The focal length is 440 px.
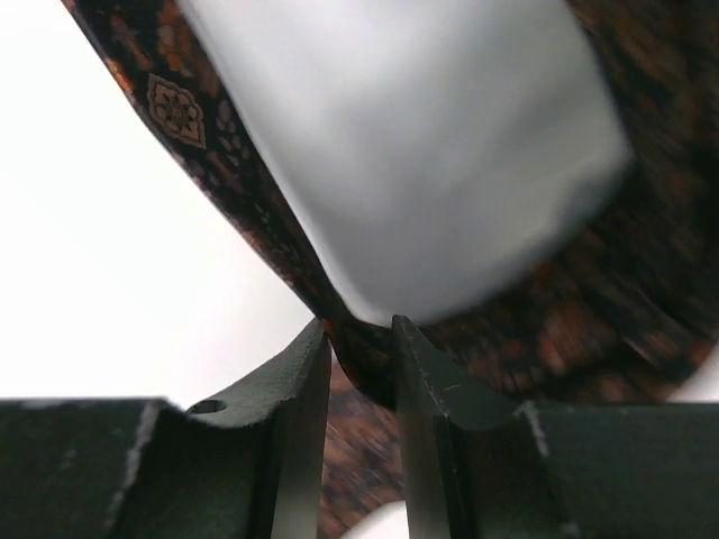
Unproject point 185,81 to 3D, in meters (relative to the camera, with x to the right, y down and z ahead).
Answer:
(-0.057, -0.061, 0.140)

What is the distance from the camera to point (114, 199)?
0.16 metres

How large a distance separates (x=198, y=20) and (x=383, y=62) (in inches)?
2.33

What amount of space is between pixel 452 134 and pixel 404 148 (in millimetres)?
16

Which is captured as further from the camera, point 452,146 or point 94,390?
point 94,390

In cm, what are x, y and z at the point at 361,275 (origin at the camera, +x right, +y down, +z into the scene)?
(0.0, 0.2, 17.3)

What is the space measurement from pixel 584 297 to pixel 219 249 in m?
0.14

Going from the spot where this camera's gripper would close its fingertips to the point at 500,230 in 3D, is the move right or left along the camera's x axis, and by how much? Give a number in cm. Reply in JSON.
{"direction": "right", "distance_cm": 5.3}

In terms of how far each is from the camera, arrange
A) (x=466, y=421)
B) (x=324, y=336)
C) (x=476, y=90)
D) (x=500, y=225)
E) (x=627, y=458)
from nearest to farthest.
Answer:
(x=627, y=458) < (x=466, y=421) < (x=324, y=336) < (x=476, y=90) < (x=500, y=225)

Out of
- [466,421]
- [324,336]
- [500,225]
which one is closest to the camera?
[466,421]

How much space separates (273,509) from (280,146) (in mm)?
118

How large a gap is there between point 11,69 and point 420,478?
17.5 cm

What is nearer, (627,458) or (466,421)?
(627,458)

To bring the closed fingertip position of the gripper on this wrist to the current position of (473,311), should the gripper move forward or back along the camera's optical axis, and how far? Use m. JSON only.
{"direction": "forward", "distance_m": 0.025}

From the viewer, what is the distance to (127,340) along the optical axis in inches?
7.61

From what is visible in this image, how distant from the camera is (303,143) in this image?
14.9 cm

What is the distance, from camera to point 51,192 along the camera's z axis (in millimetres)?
162

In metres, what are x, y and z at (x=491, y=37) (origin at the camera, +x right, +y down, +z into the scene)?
(0.040, -0.071, 0.132)

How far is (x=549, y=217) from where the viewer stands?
0.16 metres

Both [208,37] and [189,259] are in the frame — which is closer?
[208,37]

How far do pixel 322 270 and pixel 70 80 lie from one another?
107mm

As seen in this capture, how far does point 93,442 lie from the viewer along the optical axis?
3.1cm

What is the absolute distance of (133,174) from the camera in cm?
15.7

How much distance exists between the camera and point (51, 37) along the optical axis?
0.449 ft

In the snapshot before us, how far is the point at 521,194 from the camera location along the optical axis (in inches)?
6.08

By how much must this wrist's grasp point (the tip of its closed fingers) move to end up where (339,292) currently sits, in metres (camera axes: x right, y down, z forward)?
(-0.008, -0.007, 0.028)

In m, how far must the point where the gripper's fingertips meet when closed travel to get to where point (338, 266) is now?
0.03
